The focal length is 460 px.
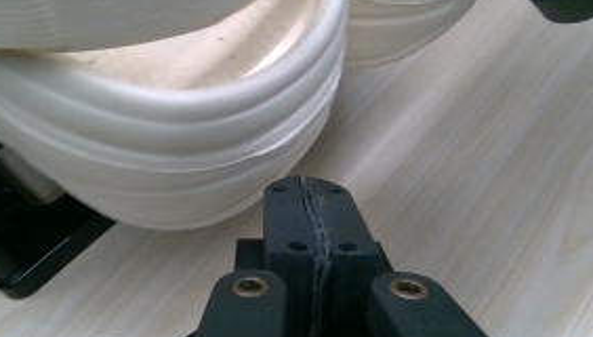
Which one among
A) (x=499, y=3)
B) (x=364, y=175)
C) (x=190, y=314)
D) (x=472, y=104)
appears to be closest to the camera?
(x=190, y=314)

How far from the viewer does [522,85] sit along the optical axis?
27.9 cm

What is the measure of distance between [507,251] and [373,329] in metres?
0.163

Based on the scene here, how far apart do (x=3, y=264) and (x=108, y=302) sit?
0.051m

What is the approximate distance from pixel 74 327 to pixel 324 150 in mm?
156

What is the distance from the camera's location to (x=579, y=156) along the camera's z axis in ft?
0.798

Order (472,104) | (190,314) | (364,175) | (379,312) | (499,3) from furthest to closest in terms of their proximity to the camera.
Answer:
(499,3) > (472,104) > (364,175) > (190,314) > (379,312)

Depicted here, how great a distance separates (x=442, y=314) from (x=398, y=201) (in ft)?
0.557

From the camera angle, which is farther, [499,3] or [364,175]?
[499,3]

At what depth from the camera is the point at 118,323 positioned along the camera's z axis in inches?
7.98

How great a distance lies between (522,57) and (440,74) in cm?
5.2

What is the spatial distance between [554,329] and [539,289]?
18 mm

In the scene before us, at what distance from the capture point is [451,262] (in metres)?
0.211

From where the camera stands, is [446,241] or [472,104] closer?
[446,241]

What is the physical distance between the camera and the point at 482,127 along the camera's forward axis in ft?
0.855

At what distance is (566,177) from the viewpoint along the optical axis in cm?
23.6

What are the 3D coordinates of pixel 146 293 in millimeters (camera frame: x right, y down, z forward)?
(-72, 60, 211)

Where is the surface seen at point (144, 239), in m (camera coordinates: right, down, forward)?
(-0.079, 0.037, 0.230)

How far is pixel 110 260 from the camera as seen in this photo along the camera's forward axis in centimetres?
22.4

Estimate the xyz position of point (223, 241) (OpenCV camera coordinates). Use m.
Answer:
(-0.037, 0.036, 0.226)

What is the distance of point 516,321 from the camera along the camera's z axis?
0.193 metres

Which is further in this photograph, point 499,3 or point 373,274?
point 499,3

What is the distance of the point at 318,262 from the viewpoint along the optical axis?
79mm
